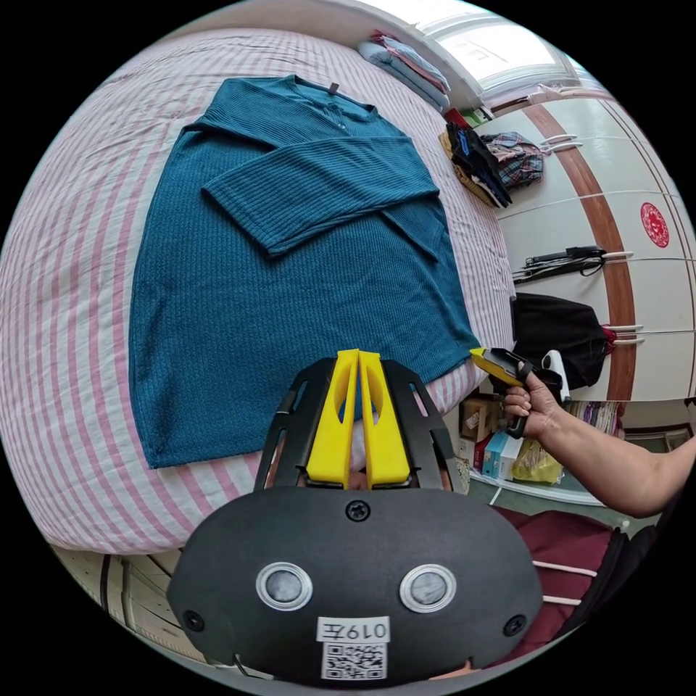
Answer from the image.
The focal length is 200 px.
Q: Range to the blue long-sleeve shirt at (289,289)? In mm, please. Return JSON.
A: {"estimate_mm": 228}
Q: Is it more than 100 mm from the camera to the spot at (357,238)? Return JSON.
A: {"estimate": true}
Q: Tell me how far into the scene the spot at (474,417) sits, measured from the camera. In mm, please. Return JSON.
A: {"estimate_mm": 1692}
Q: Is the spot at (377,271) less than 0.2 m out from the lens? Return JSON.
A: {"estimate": false}
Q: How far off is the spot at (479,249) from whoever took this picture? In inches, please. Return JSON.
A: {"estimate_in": 22.6}
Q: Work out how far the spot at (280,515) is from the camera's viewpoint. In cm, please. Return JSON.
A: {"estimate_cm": 4.4}
